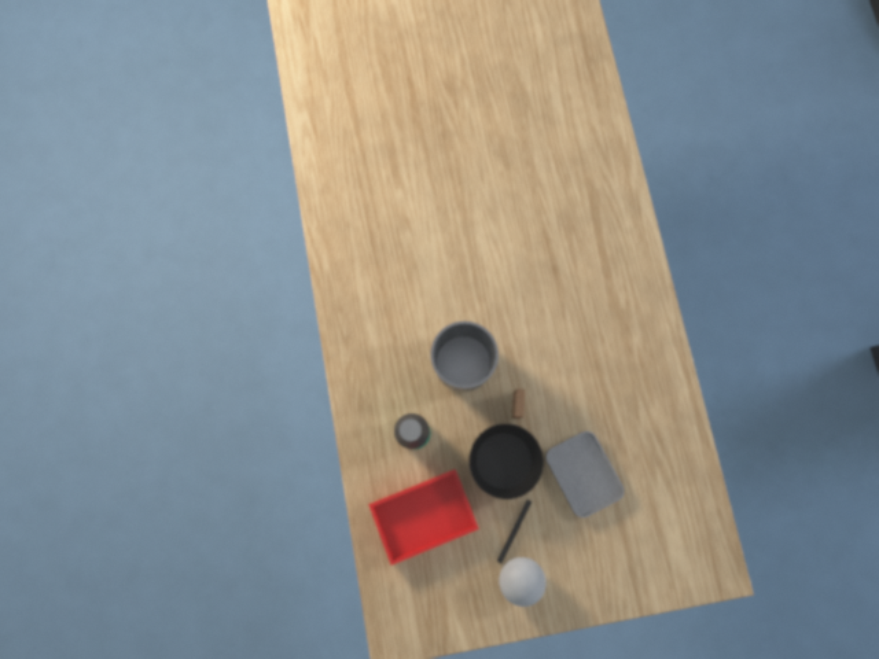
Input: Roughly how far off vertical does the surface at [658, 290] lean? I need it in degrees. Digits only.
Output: 90
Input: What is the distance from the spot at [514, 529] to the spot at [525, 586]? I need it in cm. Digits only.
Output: 9.3
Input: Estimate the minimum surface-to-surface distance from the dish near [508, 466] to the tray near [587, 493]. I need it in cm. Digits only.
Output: 1.5
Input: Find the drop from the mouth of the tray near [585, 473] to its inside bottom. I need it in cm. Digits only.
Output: 1.2
